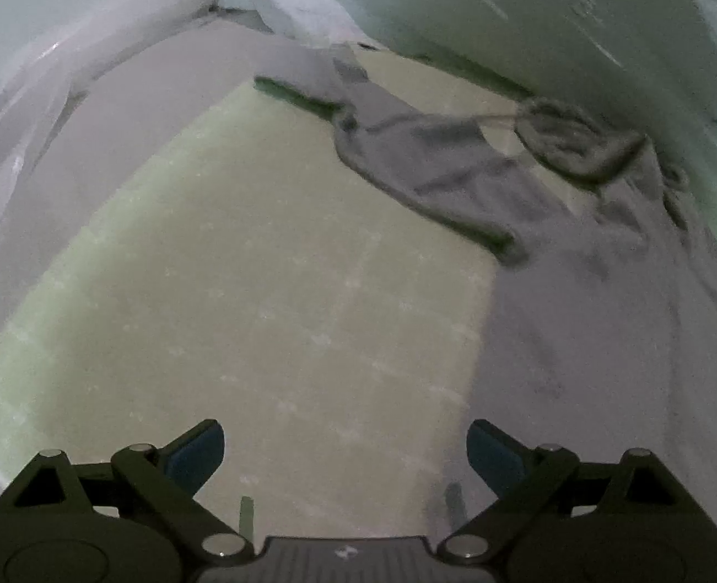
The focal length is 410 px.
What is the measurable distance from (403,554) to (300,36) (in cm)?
57.8

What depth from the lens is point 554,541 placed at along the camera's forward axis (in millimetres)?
52

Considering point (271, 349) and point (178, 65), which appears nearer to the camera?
point (271, 349)

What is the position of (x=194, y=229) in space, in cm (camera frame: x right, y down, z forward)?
(-12.3, -4.8, 28.6)

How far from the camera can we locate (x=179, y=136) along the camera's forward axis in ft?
1.136

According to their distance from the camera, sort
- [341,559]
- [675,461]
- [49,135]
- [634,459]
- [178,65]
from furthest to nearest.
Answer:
[178,65]
[49,135]
[675,461]
[634,459]
[341,559]

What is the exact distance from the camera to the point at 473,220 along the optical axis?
31.4 cm

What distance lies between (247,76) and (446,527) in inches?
18.66

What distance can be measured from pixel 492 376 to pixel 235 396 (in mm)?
159

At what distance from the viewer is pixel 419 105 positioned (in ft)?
1.361

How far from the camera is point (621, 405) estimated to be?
0.789 feet

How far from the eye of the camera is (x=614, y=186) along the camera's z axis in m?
0.336

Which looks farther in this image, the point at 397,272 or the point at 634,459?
the point at 397,272

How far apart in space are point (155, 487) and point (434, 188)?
1.041 ft

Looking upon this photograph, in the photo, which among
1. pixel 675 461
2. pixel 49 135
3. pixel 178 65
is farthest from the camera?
pixel 178 65

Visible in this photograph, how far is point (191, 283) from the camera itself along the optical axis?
0.857 feet

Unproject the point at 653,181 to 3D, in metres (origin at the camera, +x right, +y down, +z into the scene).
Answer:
(0.301, -0.116, 0.325)

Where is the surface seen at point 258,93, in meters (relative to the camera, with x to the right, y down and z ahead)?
(-0.106, -0.216, 0.394)

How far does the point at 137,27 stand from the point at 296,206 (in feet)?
1.488

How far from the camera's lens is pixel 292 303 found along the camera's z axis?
26.1cm

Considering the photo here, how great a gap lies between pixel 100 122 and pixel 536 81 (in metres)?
0.506

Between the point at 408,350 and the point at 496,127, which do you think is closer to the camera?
the point at 408,350

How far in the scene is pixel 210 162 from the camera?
0.328 m
